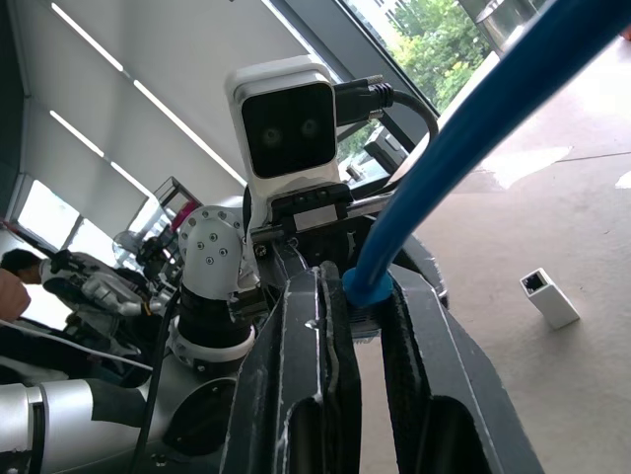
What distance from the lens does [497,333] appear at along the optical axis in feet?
0.906

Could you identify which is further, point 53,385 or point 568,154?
point 568,154

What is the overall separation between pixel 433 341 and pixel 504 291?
26.6cm

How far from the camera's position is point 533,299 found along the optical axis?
9.54 inches

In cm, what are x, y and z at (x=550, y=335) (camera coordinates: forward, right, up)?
(24.5, 15.4, -6.3)

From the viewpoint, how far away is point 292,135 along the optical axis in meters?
0.166

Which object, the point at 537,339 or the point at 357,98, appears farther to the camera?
the point at 537,339

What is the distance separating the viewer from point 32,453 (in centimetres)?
22.7

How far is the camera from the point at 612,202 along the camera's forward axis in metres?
0.272

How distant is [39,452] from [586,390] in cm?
31.5

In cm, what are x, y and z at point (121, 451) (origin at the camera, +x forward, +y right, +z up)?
(26.3, -12.8, -14.7)

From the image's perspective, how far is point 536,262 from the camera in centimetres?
29.0

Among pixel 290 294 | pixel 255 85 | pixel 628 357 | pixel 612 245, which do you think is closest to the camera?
pixel 290 294

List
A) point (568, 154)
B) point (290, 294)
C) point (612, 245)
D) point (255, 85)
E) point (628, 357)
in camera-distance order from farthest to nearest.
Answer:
point (568, 154) → point (612, 245) → point (628, 357) → point (255, 85) → point (290, 294)

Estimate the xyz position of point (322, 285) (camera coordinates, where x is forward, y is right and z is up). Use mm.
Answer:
(81, 3, -10)

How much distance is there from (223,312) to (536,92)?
26.7cm

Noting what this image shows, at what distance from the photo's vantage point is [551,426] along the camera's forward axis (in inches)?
8.21

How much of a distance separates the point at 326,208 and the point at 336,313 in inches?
4.44

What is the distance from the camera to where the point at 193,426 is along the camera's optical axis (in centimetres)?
27.9

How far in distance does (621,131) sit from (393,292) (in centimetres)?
34.5

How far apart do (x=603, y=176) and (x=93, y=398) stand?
1.333 feet

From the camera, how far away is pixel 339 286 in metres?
0.081

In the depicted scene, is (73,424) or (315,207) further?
(73,424)
